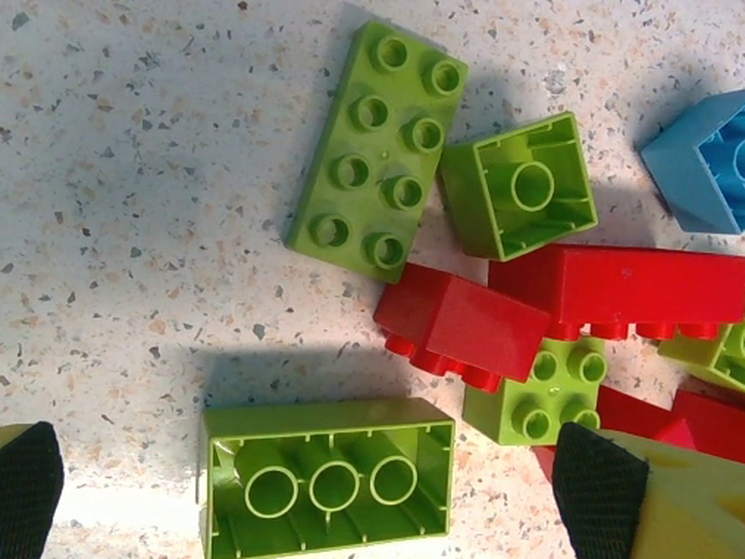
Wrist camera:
Image question: is the long green brick at x=301, y=478 up or down from the small green brick at x=398, y=93?
A. down
B. up

A.

On which side of the small green brick at x=398, y=93 do the gripper's jaws appear in the photo, left or right?
A. left
B. right

A.

Please state how far the long green brick at x=301, y=478 has to travel left/right, up/down and forward/back, in directions relative to the camera, to get to the small blue square brick at x=706, y=162.
A. 123mm right / 83mm down / 30mm forward
B. 123mm left / 83mm up / 30mm forward
C. 123mm left / 83mm down / 30mm forward
D. 123mm right / 83mm up / 30mm forward

D.

